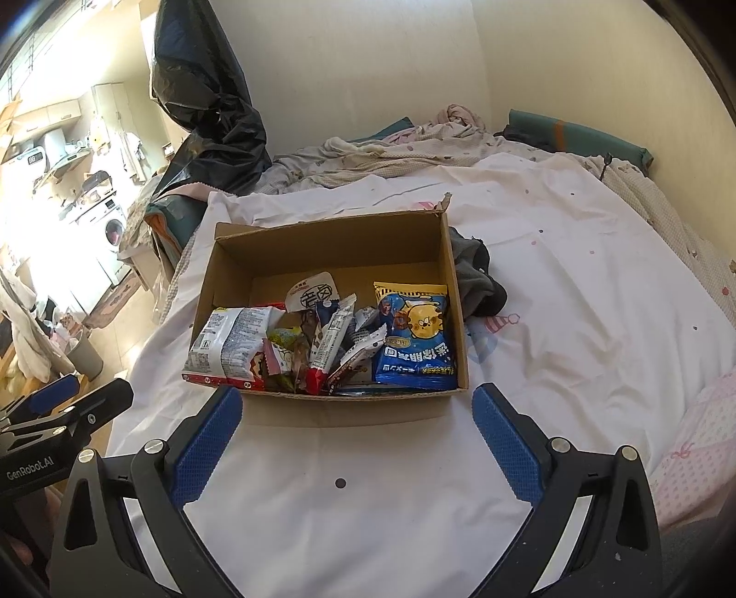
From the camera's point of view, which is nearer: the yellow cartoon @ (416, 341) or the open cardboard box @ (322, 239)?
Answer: yellow cartoon
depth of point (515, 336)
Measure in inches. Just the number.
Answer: 12.4
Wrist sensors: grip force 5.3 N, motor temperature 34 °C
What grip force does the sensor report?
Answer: 5.3 N
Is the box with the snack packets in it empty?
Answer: No, there are several packets inside it.
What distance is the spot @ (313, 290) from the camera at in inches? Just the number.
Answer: 14.3
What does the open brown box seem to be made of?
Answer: It seems to be made of cardboard.
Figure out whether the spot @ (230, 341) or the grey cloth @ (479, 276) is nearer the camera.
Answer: spot @ (230, 341)
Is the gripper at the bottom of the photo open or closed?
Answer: The gripper is open, with its two fingers held apart.
